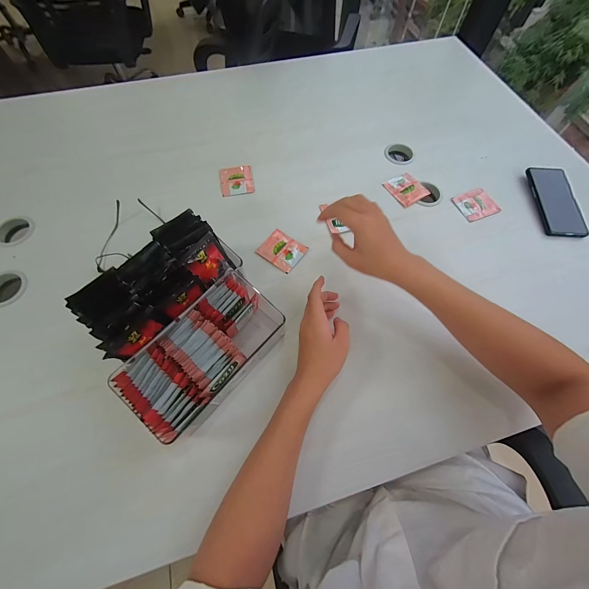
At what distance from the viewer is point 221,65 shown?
3.838 ft

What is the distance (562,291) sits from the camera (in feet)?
1.959

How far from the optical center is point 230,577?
26.1 cm

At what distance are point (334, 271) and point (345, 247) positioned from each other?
8.0 centimetres

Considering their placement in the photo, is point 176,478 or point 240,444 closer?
point 176,478

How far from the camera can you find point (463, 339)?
1.188 feet

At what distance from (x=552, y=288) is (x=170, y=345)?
81.0 centimetres

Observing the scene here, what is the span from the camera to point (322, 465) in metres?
0.354

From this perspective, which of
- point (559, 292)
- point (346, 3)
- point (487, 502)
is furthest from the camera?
point (346, 3)

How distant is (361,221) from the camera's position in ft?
1.100

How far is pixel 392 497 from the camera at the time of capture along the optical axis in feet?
1.276

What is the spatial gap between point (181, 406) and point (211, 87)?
906 millimetres

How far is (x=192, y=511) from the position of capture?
33.1 centimetres

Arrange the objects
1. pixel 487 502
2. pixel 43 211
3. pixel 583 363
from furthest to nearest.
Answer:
pixel 43 211 > pixel 487 502 > pixel 583 363

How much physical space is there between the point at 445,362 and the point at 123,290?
47.2 centimetres

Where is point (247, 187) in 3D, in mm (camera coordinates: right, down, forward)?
(-98, -221, 543)

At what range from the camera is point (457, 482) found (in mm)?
417

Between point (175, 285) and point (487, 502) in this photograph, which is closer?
point (175, 285)

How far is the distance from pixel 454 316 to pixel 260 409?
31.0 centimetres

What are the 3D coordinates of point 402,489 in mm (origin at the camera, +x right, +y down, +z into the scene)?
(166, 301, 404)

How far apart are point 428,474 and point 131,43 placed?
212.5cm

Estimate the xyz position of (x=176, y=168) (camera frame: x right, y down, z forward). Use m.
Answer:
(-0.240, -0.258, 0.536)

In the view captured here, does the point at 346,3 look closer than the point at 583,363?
No
